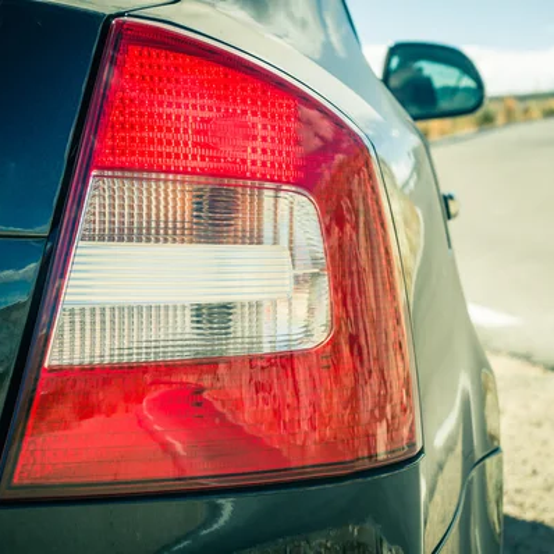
Does the side mirror housing at pixel (433, 80) measure less than 40 centimetres from side to side? Return a boolean.

true

how long is the white lens strip at pixel (192, 273) actually, not in the image
Roughly is fine. Reply in plain English.

At its longest, the white lens strip at pixel (192, 273) measures roughly 24 centimetres.

Width of the taillight housing at pixel (212, 287) please. Roughly is fine. Reply in plain English.

From the image, the width of the taillight housing at pixel (212, 287) is estimated at 33 centimetres.

Is the taillight housing at pixel (212, 287) farther from the camera than the side mirror housing at pixel (433, 80), or is it the other way around? Reply in plain English.

Of the taillight housing at pixel (212, 287) and the side mirror housing at pixel (433, 80), the one with the larger depth is the side mirror housing.

How far away does the white lens strip at pixel (192, 273) sit from the point where this was shot? Roughly is fine. Reply in plain English.

From the viewpoint of this photo, the white lens strip at pixel (192, 273) is 88 centimetres away.

